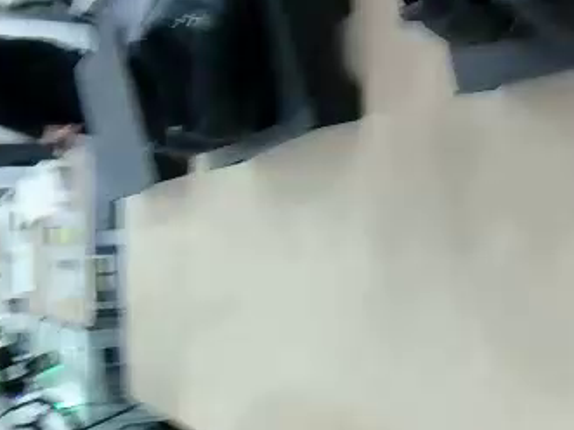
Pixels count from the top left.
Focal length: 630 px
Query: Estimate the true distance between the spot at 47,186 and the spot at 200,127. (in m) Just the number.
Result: 1.645
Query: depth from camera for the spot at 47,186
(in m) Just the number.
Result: 2.059
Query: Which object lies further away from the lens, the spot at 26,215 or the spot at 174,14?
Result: spot at 26,215
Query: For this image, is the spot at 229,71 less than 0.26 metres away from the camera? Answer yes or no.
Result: no
